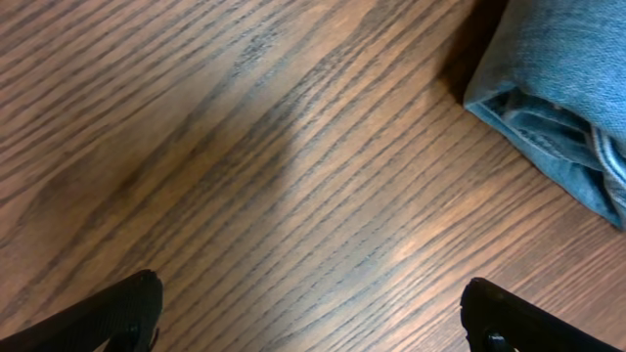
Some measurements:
**Question:** How far am I from the denim, measured at the fingertips? Roughly is fine. Reply in plain English.
**Answer:** I'd put it at 98 millimetres.

